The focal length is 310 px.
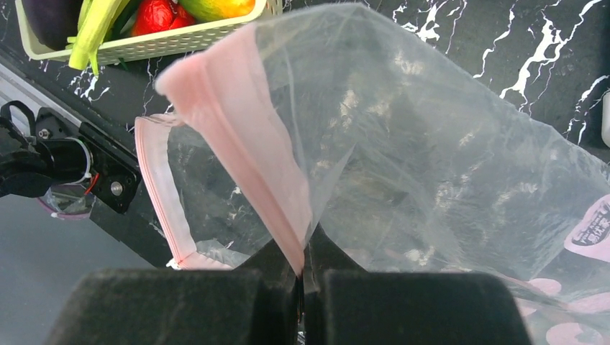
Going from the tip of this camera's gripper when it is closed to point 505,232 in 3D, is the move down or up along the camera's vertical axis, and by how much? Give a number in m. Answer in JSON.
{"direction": "down", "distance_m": 0.037}

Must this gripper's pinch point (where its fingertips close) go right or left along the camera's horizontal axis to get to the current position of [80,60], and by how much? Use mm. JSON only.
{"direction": "left", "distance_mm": 229}

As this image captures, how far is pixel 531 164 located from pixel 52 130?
1.980 feet

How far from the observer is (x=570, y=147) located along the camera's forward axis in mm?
278

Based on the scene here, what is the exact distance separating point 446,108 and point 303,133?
14.2cm

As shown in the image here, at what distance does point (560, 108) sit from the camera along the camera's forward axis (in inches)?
10.95

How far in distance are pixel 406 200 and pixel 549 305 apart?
169 mm

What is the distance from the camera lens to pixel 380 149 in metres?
0.33

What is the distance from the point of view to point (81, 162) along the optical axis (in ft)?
1.36

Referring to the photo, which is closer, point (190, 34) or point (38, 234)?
point (190, 34)

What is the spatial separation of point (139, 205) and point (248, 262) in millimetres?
414

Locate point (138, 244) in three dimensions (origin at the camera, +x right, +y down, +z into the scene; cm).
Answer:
(-24.0, 9.8, 44.6)

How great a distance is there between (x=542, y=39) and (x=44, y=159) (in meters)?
0.54

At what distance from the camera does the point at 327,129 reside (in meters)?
0.33

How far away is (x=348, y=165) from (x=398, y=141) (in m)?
0.06

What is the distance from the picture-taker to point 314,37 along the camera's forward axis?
0.32m

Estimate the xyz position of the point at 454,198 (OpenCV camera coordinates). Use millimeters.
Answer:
(150, 23, 313)

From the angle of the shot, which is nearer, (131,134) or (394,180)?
(394,180)

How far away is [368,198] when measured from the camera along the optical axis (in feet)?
1.10

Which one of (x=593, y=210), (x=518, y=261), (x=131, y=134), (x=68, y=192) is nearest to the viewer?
(x=593, y=210)

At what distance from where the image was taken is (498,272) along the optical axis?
312mm

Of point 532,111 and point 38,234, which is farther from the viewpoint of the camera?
point 38,234

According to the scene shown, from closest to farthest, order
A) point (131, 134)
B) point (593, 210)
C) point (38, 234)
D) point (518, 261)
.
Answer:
1. point (593, 210)
2. point (518, 261)
3. point (131, 134)
4. point (38, 234)

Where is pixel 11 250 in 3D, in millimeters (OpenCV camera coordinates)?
(-512, 130, 537)

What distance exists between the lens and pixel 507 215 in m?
0.30

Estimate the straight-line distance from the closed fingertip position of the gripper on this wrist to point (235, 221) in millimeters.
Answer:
262

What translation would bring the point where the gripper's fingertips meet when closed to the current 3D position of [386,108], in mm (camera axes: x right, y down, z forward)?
(85, -87, 169)
